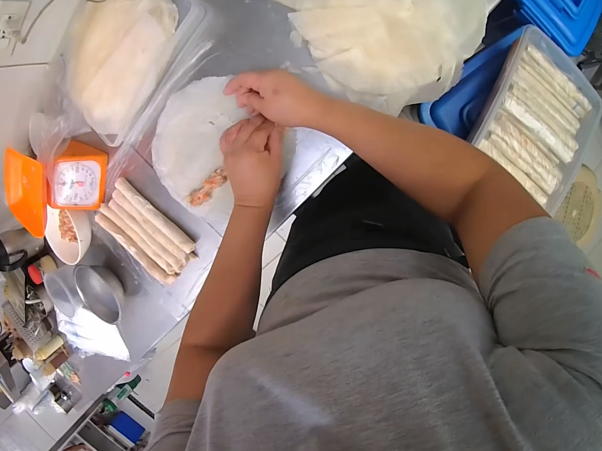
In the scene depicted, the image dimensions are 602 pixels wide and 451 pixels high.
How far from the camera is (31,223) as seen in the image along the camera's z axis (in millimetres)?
413

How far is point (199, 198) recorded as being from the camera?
477mm

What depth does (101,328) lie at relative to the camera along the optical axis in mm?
731

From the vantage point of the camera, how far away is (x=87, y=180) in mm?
488

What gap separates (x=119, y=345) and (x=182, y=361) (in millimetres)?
626

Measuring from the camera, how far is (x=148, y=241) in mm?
535

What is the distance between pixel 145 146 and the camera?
0.48m

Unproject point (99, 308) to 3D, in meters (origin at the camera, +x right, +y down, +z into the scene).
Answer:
(-0.495, 0.214, 0.609)

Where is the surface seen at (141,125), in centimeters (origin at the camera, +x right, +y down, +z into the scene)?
(-27.9, -17.9, 46.1)

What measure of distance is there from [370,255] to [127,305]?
65.8 cm

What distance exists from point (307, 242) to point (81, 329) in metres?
0.84

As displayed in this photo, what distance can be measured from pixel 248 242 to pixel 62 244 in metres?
0.56

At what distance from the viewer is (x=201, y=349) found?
33.2cm

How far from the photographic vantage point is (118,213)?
526 mm

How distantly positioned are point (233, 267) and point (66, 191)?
0.42 meters

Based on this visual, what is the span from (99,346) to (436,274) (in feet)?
3.26

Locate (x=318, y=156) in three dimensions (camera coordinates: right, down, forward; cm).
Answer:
(2.6, -9.9, 42.5)

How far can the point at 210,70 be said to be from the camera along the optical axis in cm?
40.0
